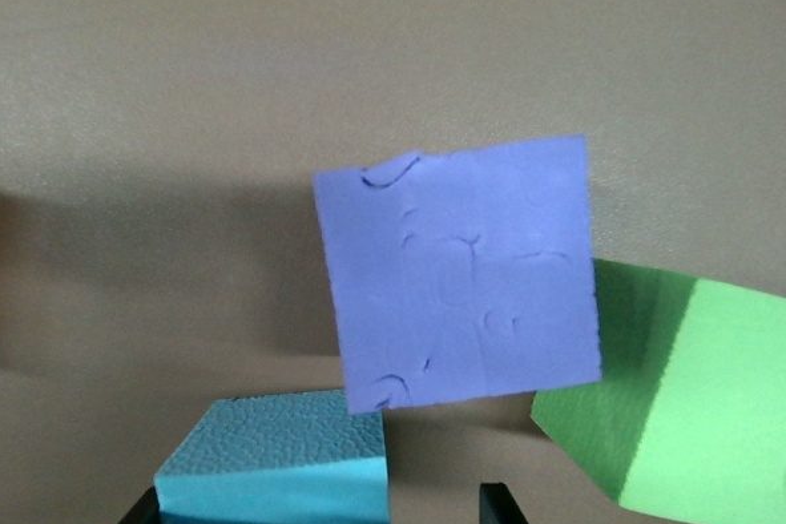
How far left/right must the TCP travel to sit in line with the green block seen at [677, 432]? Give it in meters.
For the green block seen at [677, 432]: 0.087 m right.
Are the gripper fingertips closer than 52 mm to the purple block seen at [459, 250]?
no
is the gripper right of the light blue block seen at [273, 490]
yes
